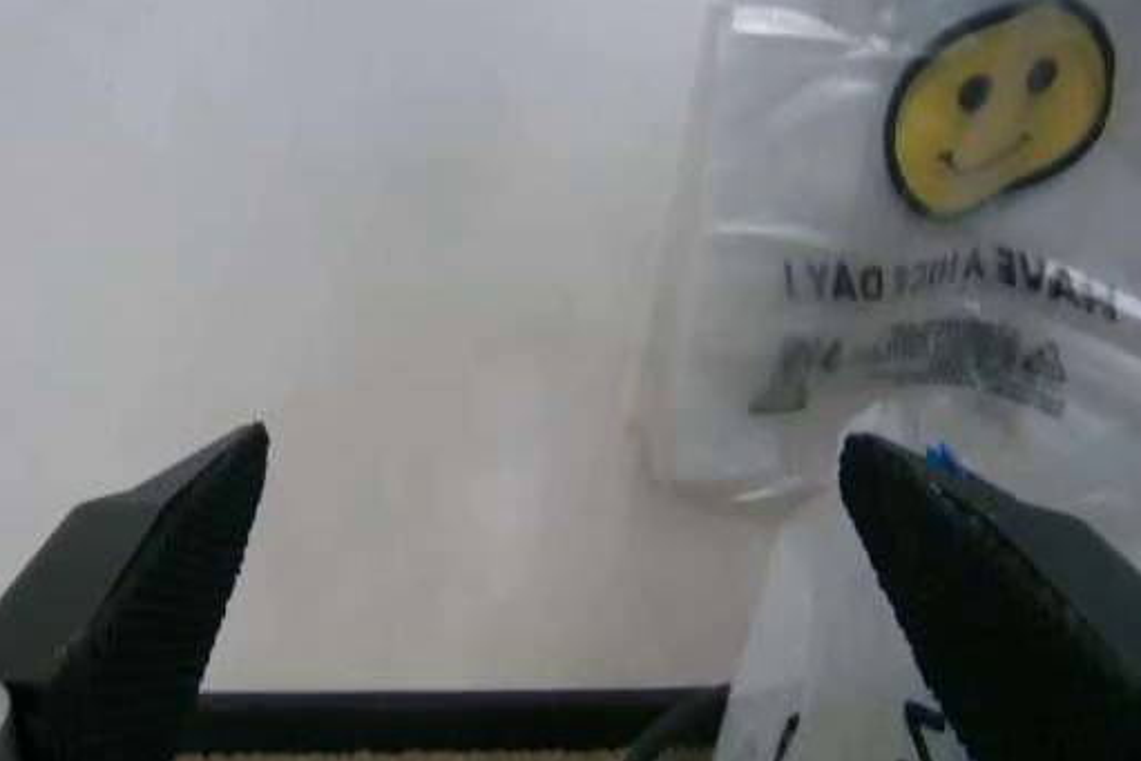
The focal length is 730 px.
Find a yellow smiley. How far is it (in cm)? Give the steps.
Pixel: (1005, 99)
Edge pixels: (887, 149), (1114, 54)
Span in pixels = sqrt((1114 - 887)^2 + (149 - 54)^2) = 246 px
Real span ≈ 11.7 cm
Distance from the camera = focal length * real span / span in pixels = 730 * 11.7 / 246 = 34.7 cm
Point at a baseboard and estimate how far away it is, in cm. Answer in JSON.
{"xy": [470, 717], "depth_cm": 58.0}
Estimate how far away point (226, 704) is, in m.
0.559
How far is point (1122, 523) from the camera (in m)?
0.419
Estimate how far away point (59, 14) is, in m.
0.362
